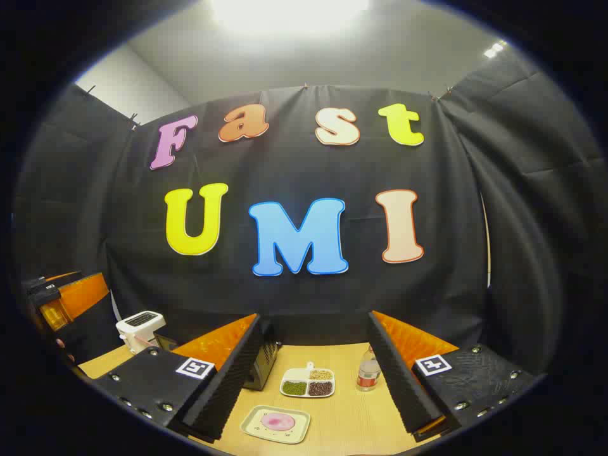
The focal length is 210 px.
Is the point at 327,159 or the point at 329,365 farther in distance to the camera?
the point at 327,159

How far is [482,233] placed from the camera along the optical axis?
0.74 meters

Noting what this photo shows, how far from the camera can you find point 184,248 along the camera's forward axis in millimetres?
763

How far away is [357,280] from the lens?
30.61 inches

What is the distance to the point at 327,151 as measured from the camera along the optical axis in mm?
869

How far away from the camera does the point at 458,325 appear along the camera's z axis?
0.68 meters

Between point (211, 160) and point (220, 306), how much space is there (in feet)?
2.47

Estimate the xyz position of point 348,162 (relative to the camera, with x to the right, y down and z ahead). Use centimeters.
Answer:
(19.4, -33.3, 85.5)

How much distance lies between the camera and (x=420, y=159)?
84.0cm

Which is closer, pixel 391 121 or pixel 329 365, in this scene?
pixel 329 365

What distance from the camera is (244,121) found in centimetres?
89.7

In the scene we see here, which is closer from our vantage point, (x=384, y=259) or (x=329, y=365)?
(x=329, y=365)

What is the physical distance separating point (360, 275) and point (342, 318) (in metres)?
0.22

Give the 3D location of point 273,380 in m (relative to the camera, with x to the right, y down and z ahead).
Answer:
(-0.111, 0.588, 0.504)

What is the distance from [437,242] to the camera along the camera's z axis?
770mm

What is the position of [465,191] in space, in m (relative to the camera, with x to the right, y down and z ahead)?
(0.812, -0.217, 0.783)

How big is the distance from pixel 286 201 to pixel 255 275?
37.6cm

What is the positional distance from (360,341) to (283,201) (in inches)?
30.02

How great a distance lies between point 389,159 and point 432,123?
48.0 centimetres

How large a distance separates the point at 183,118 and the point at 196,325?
3.878ft

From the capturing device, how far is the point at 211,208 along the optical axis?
81.9cm
